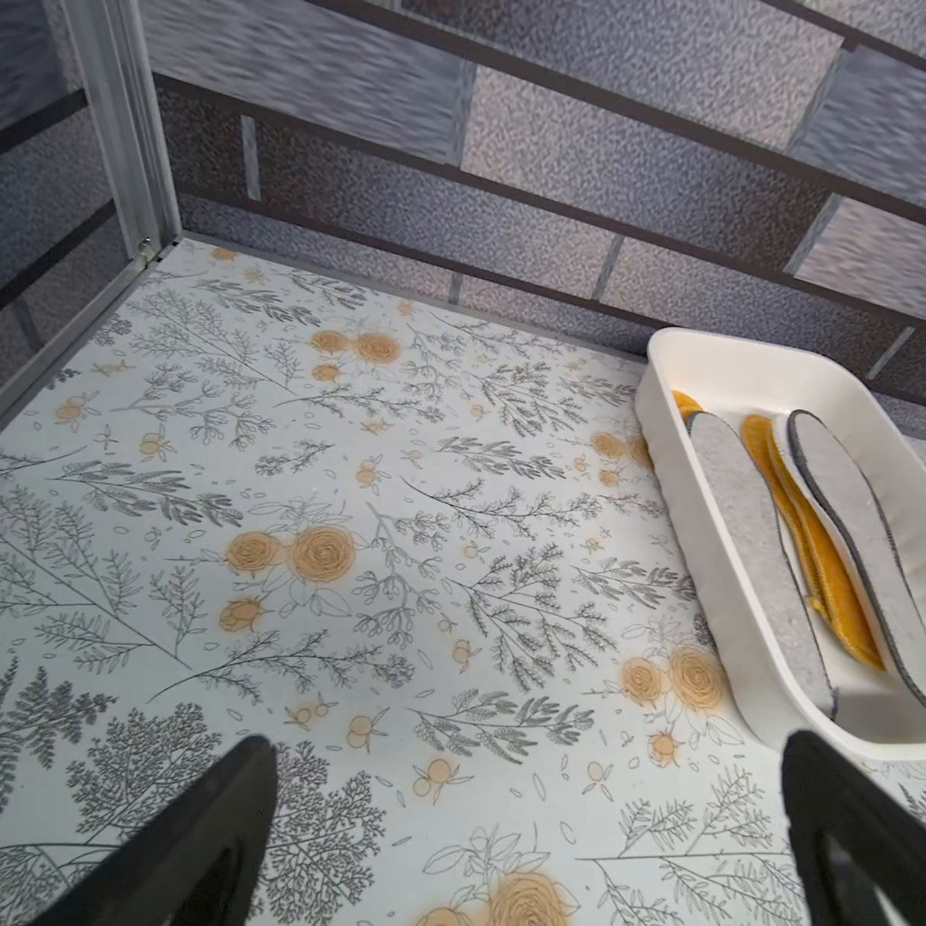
How much farther forward along the approach axis is the grey felt insole near x=831, y=474 than the fingertips? Answer in cm.
33.6
Say whether the arm needs to shift left or right to align with the grey felt insole near x=831, y=474.
right
